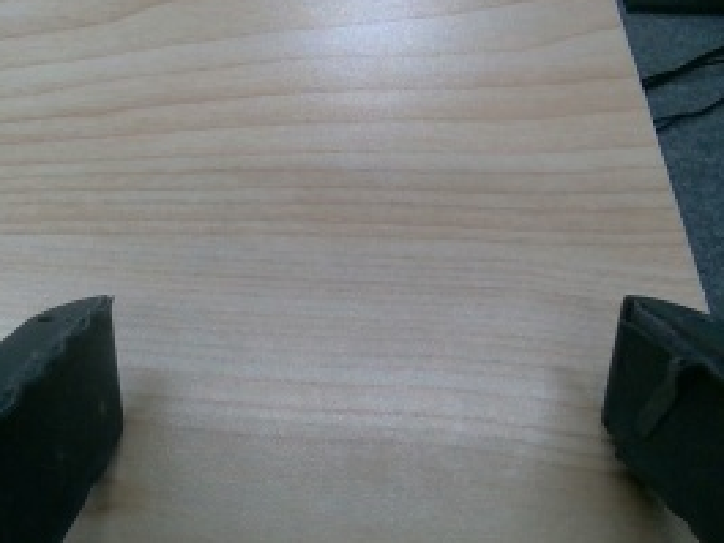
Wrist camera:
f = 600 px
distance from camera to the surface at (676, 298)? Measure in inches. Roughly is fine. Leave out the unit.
5
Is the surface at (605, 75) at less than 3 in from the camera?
No.
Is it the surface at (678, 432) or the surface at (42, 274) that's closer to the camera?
surface at (678, 432)
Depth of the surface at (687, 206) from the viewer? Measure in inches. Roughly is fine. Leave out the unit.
40
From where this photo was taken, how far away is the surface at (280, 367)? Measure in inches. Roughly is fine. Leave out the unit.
4
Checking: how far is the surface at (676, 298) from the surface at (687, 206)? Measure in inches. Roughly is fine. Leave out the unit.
39
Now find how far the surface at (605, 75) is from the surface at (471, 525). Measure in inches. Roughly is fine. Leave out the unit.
4
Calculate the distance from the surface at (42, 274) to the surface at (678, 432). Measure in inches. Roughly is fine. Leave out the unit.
4
